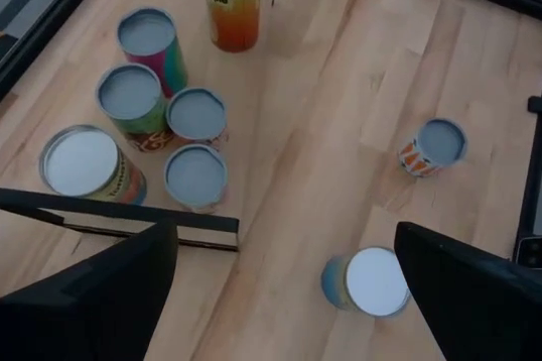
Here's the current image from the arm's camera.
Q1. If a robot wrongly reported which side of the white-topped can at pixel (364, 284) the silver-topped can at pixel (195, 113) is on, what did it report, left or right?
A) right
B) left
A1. A)

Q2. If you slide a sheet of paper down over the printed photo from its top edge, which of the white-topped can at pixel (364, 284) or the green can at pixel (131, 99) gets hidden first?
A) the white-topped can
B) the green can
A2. B)

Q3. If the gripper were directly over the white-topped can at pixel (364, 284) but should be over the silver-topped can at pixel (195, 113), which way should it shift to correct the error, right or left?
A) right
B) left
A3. B)

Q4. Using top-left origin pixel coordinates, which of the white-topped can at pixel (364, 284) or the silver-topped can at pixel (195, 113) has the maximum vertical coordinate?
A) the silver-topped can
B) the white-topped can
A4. B)

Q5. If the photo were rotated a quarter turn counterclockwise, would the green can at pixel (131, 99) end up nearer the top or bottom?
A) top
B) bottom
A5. B)

